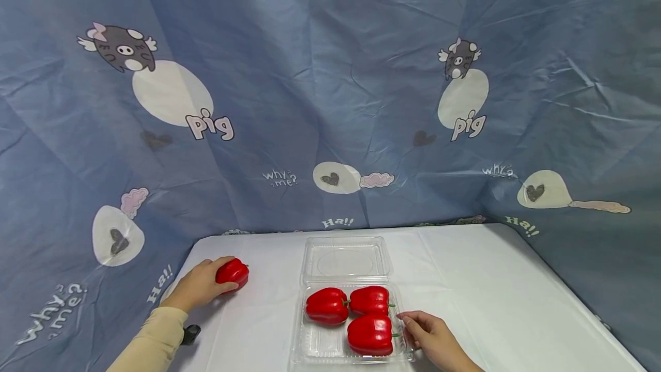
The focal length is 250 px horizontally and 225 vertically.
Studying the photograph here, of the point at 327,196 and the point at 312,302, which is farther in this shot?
the point at 327,196

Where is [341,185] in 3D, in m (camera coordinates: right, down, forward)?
(0.013, -0.002, 0.640)

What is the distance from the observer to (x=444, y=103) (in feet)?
1.750

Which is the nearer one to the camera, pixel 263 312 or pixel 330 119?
pixel 330 119

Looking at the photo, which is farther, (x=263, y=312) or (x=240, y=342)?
(x=263, y=312)

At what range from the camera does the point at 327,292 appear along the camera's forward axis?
1.775ft

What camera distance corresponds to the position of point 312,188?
25.82 inches

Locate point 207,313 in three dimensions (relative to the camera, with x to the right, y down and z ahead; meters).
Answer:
(-0.297, 0.327, 0.569)

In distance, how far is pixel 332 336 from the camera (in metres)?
0.525

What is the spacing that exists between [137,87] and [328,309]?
1.973ft

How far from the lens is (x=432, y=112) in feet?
1.772

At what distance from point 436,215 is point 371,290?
384 mm

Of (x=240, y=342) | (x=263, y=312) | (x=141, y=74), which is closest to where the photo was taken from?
(x=141, y=74)

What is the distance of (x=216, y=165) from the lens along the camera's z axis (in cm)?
61.6

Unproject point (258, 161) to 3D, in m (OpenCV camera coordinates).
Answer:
(-0.189, -0.065, 0.594)

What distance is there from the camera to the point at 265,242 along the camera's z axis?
755 mm

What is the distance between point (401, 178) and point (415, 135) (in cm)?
12.8

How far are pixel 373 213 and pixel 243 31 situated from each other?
0.564 meters

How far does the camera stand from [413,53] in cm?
45.2

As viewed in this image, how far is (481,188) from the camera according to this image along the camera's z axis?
2.481 ft

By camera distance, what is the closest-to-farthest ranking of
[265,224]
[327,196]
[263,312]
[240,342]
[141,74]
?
[141,74], [240,342], [263,312], [327,196], [265,224]

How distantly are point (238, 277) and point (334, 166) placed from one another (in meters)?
0.373

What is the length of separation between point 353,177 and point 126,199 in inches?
19.36
